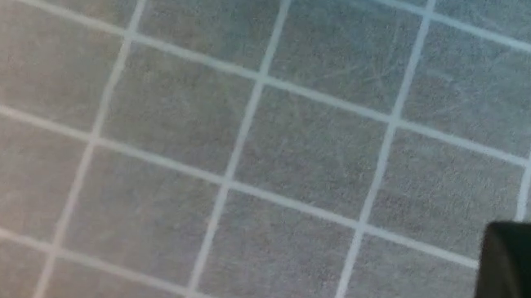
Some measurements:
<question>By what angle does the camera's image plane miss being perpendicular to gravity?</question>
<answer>2 degrees</answer>
